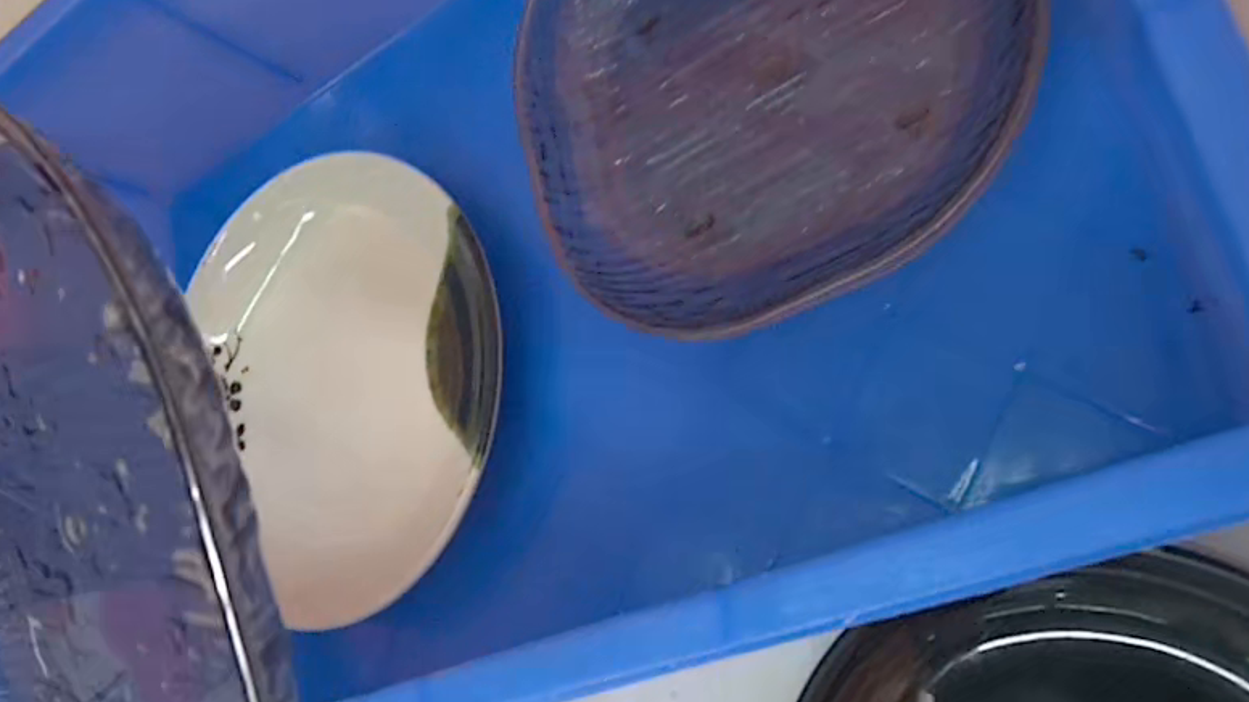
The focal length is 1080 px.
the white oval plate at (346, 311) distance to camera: 383 millimetres.
